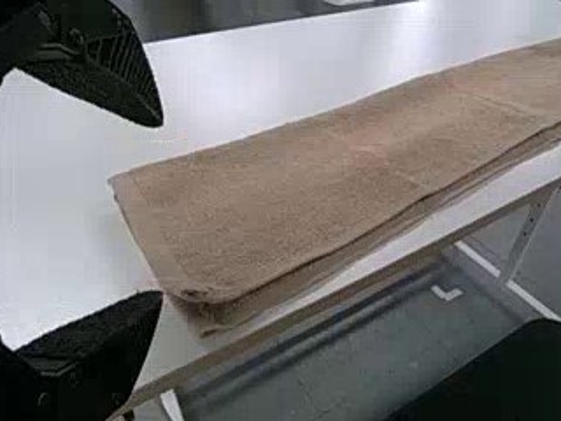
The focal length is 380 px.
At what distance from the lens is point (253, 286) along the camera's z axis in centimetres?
23.4

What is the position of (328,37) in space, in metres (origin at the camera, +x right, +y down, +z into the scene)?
(0.084, -0.298, 0.647)

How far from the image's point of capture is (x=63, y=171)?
13.97 inches

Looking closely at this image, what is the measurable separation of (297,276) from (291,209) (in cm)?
6.5

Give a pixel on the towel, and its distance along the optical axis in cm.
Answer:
[304, 176], 32.3 cm

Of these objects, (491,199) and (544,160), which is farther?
(544,160)

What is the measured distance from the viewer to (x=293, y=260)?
253 millimetres

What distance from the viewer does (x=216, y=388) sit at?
0.994 metres

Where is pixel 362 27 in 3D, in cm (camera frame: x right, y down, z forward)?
(15.2, -34.1, 69.3)

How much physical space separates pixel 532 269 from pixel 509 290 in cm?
20.1

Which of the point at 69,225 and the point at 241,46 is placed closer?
the point at 69,225

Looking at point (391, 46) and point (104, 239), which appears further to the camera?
point (391, 46)

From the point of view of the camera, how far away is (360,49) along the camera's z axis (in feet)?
1.942

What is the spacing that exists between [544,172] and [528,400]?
0.496m

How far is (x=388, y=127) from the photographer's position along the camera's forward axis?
378mm

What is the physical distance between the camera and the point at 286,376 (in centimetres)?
101.2

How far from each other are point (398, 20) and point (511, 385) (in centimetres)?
71.1

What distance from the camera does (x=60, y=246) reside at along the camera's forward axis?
279 mm
